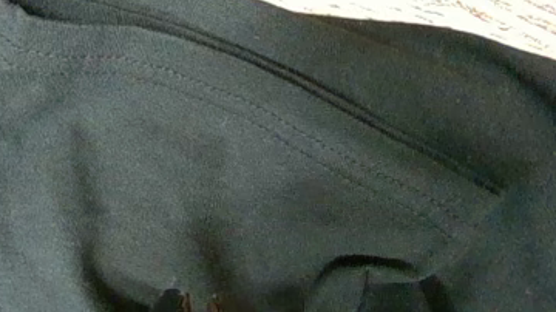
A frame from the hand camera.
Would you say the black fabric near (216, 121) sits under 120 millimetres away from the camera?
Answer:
no
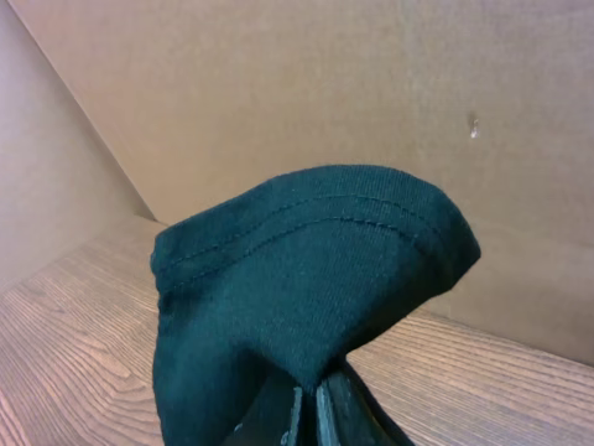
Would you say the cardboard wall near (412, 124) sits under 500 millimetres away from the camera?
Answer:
yes
